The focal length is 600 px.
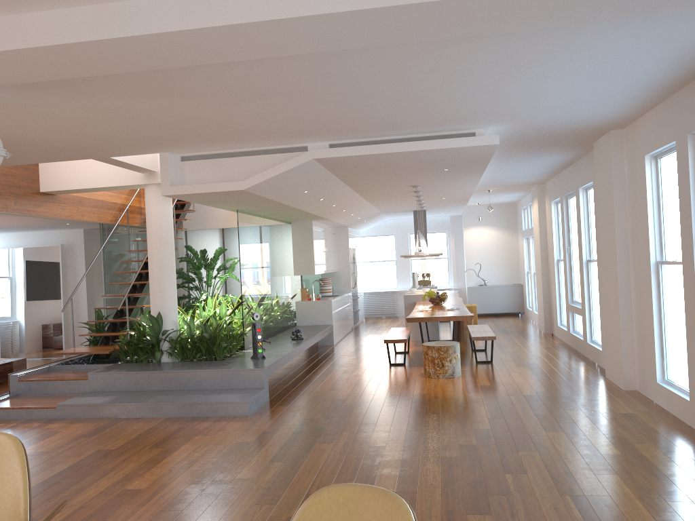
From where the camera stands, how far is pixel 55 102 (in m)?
4.20

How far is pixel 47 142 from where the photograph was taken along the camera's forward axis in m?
5.43

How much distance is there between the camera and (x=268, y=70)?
376 centimetres

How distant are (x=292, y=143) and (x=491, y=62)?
8.76 feet

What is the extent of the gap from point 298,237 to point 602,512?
8.12 metres

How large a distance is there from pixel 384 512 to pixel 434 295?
803cm

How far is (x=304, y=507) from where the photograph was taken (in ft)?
6.61

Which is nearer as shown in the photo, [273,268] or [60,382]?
[60,382]

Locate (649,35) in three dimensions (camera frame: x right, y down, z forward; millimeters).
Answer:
(1756, -1307, 3496)

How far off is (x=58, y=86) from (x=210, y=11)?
5.20 feet

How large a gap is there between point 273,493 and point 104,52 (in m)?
2.83

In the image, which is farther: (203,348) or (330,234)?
(330,234)

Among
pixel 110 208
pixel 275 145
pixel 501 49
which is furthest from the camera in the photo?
pixel 110 208

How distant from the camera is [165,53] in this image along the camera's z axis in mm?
3163

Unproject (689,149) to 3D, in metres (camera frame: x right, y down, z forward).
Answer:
(2.65, -0.86, 4.67)

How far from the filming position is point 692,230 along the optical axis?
4.67 metres

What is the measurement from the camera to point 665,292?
551 centimetres

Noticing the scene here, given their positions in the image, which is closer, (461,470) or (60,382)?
(461,470)

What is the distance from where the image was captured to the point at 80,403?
248 inches

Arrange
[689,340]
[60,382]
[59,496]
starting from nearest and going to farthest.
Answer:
1. [59,496]
2. [689,340]
3. [60,382]

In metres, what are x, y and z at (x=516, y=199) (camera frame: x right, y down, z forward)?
(3.83, -1.39, 13.61)

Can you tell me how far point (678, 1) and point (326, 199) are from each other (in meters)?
6.12

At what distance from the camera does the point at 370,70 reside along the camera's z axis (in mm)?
3864
